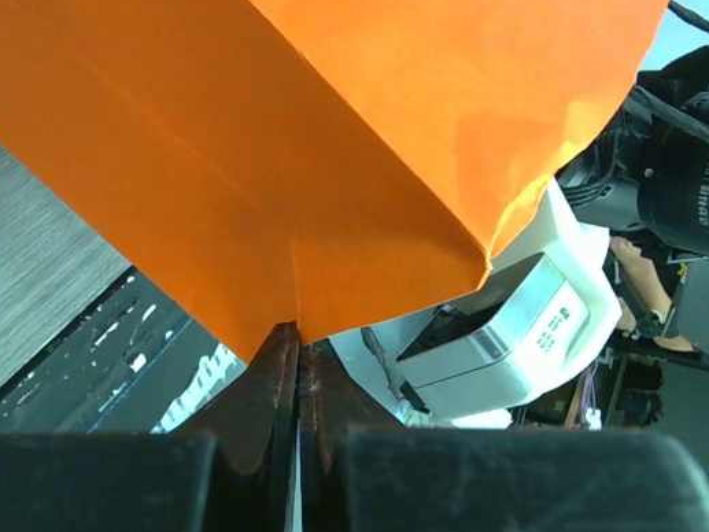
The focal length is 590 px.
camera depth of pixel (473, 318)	171 millimeters
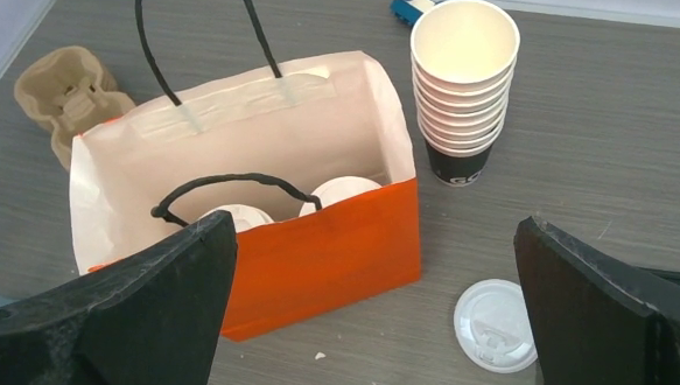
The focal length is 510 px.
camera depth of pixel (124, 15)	812 millimeters
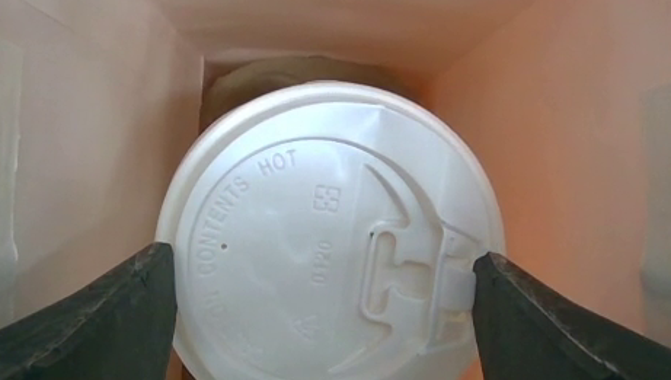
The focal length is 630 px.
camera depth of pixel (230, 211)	145 millimeters
